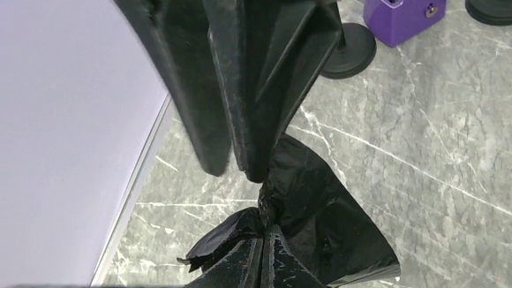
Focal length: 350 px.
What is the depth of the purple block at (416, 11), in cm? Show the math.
Physical span ≈ 12.6 cm
Edge pixels: (364, 11), (445, 11)
Span in pixels = 445 − 364 = 81 px
Depth = focal length × physical span ÷ span in pixels = 350 × 12.6 ÷ 81 = 54.4 cm
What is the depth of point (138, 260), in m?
0.564
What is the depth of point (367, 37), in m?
0.567
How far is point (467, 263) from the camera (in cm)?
41.0
